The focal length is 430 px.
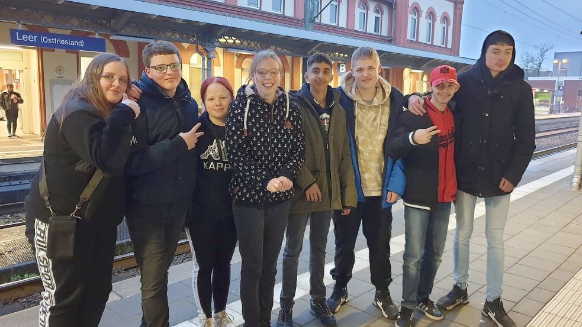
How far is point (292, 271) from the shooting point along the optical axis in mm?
3332

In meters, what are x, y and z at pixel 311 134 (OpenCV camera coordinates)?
(0.16, -0.22, 3.26)

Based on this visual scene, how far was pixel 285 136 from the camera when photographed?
2.97 metres

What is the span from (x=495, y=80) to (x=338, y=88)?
4.12ft

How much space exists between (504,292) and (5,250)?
5.91 metres

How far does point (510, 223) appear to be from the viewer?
6484mm

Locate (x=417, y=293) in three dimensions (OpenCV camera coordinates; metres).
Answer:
(1.06, 1.10, 3.61)

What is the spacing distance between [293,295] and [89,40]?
462 inches

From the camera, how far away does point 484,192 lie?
3480mm

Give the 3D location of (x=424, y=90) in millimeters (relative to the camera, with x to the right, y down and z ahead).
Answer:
(9874, -5442, 31844)

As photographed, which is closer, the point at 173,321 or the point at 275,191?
the point at 275,191

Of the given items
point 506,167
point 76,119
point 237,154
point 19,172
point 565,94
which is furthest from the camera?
point 565,94

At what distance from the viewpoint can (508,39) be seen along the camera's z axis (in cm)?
341

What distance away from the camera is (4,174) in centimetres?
1023

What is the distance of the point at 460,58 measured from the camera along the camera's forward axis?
2870cm

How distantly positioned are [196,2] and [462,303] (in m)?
18.9

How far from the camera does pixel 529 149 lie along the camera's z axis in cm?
342

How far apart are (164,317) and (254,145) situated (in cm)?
130

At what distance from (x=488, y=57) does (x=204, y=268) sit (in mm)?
2791

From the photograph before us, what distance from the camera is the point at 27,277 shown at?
15.4ft

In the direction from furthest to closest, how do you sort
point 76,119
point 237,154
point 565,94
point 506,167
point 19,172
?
point 565,94
point 19,172
point 506,167
point 237,154
point 76,119

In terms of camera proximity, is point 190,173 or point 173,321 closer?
point 190,173
